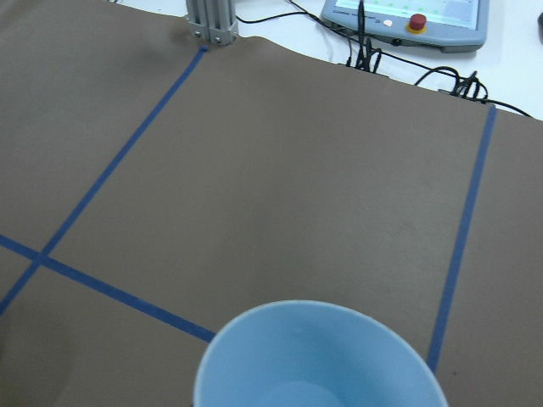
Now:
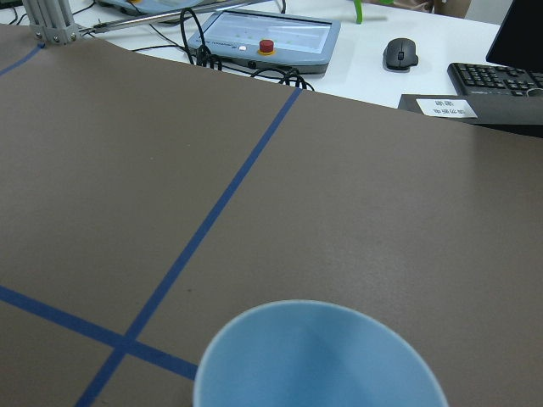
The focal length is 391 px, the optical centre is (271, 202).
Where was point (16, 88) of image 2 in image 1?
[200, 111]
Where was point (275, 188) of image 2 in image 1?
[504, 252]
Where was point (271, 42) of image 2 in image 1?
[423, 18]
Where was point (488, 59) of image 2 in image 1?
out of view
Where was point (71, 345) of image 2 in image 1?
out of view
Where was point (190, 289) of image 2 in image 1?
[459, 374]
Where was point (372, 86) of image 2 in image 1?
[533, 70]
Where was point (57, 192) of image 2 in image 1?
[295, 253]
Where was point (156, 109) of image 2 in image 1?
[352, 141]
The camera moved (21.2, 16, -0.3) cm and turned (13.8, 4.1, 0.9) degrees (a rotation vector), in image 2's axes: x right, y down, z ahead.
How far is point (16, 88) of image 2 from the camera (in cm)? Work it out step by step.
Same point in image 1: (200, 111)
Lens distortion: small
Corrected for the turn = (200, 111) rotated by (-13.8, -4.1, -0.9) degrees = (172, 207)
Parallax in x = 172 - 16 = 156 px
Pixels from centre = 172 - 271 = -99 px
Depth = (focal length · move right - pixels from centre · move ahead) / parallax = (391 · 21.2 - (-99) · (-0.3)) / 156 = (8289.2 - 29.7) / 156 = 8259.5 / 156 = 52.9 cm
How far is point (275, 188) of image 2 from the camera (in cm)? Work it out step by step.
Same point in image 1: (504, 252)
Lens distortion: small
Corrected for the turn = (504, 252) rotated by (-13.8, -4.1, -0.9) degrees = (482, 345)
Parallax in x = 482 - 275 = 207 px
Pixels from centre = 482 - 271 = 211 px
Depth = (focal length · move right - pixels from centre · move ahead) / parallax = (391 · 21.2 - 211 · (-0.3)) / 207 = (8289.2 - (-63.3)) / 207 = 8352.5 / 207 = 40.4 cm
